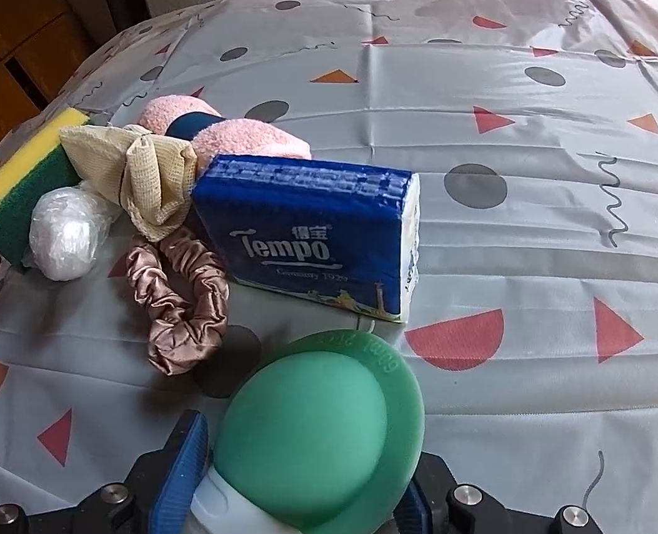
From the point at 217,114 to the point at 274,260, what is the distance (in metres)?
0.122

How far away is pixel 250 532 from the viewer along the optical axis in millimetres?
78

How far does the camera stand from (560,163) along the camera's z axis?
0.554 feet

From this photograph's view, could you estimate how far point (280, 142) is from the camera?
16.4 centimetres

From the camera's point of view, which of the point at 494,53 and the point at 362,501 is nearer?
the point at 362,501

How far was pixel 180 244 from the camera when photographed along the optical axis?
0.165m

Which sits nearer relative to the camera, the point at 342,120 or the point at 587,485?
the point at 587,485

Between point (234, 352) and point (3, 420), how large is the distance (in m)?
0.148

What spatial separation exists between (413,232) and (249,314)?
0.074 m

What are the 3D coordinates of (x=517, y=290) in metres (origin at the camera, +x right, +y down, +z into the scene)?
(0.072, 0.007, 0.135)

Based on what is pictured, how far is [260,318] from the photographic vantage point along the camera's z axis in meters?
0.149

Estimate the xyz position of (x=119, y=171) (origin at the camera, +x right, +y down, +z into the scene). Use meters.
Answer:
(-0.105, -0.052, 0.172)

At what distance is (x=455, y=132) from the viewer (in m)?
0.194

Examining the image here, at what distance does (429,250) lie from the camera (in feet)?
0.502

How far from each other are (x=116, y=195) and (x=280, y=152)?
9.2 cm

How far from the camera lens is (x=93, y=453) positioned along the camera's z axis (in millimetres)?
124

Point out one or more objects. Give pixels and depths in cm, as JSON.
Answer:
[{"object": "yellow-green sponge", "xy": [30, 184], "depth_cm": 17.4}, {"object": "pink fluffy roll", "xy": [224, 134], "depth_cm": 16.2}, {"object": "blue tissue pack", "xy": [317, 234], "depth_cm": 11.2}, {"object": "patterned cloth", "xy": [542, 197], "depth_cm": 15.9}, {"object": "green-capped translucent bottle", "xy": [311, 440], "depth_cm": 8.7}, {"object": "plastic-wrapped white ball", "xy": [64, 234], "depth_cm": 15.7}]
